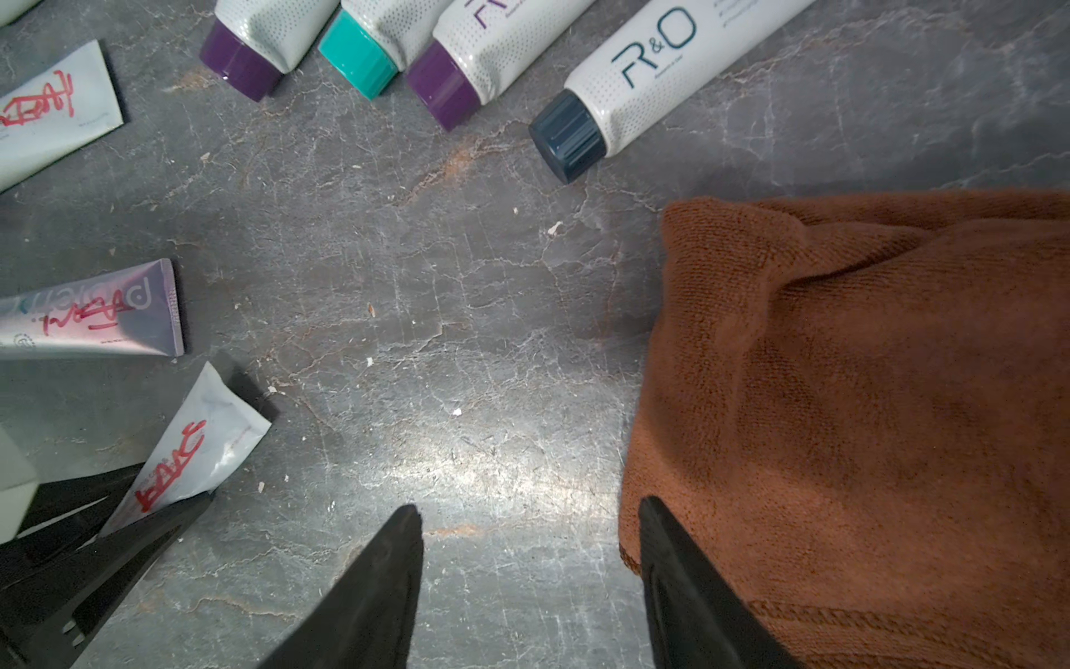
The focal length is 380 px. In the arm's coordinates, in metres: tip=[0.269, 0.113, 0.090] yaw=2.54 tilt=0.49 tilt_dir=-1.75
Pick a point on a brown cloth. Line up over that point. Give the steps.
Brown cloth: pixel (868, 406)
Spot straight below the gripper: (567, 441)
Offset right in the picture: about 0.105 m
Offset up in the picture: about 0.026 m
Picture right, in the arm's axes = (cos(yaw), sin(yaw)) = (cos(2.54), sin(2.54)) = (-0.824, 0.566)
Picture up, in the arm's axes = (-sin(yaw), cos(yaw)) = (-0.566, -0.824)
Move = offset right * picture right + offset up * picture up = 0.105 * (-0.824, 0.566) + 0.026 * (-0.566, -0.824) = (-0.101, 0.038) m
New position = tip + move = (0.269, 0.113) + (-0.101, 0.038) = (0.168, 0.151) m
Distance to move = sqrt((-0.101)^2 + 0.038^2) = 0.108 m
Already lined up (within 0.02 m)? 0.108 >= 0.02, so no
